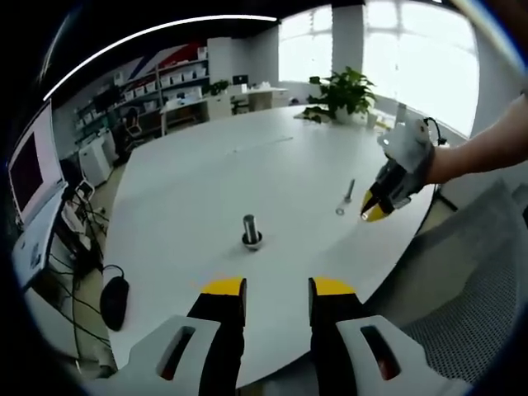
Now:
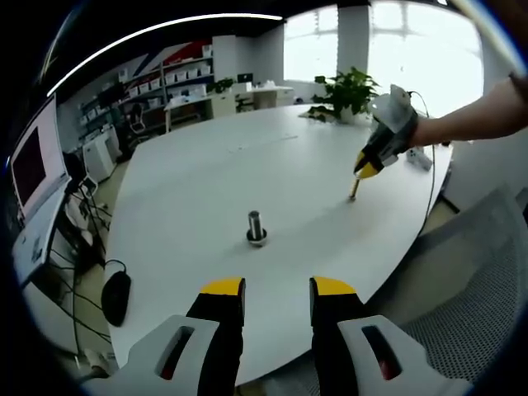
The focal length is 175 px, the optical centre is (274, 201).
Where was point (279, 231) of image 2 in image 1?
[274, 233]
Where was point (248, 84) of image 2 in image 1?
[244, 86]
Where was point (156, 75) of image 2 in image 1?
[151, 78]
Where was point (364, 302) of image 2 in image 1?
[362, 302]
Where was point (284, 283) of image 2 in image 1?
[280, 285]
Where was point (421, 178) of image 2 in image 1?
hidden
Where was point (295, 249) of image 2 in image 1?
[291, 251]
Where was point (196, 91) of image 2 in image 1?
[192, 93]
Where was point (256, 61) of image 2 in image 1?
[251, 63]
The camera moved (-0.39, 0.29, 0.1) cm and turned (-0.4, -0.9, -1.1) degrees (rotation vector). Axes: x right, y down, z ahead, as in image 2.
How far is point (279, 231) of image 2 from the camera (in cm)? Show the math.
In image 1: (274, 233)
Lens distortion: small
With the camera's turn undone = (274, 233) rotated by (0.4, 0.9, 1.1) degrees = (276, 232)
Disparity in x = 276 - 279 = -3 px, too small to triangulate
Depth by eye: about 32.8 cm
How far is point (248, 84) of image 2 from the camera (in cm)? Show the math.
In image 1: (244, 86)
Lens distortion: too large to triangulate
Depth by eye: about 247.0 cm
